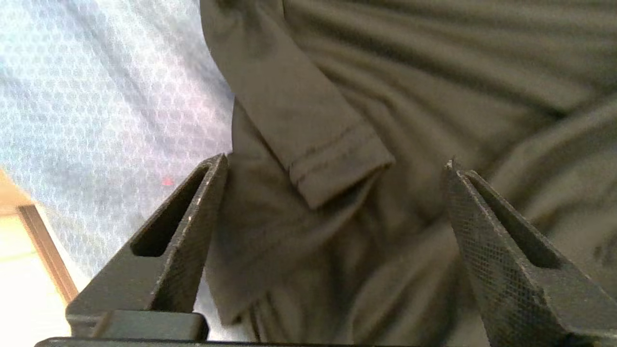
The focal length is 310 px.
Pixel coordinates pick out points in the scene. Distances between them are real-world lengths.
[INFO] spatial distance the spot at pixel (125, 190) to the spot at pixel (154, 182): 0.7 inches
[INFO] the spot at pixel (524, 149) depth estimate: 6.0 inches
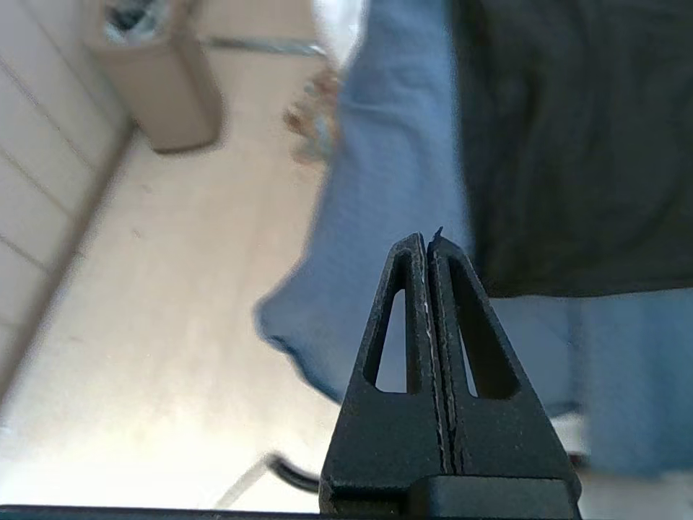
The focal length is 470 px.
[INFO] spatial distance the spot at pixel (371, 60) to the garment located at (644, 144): 8.9 inches
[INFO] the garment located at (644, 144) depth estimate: 12.6 inches
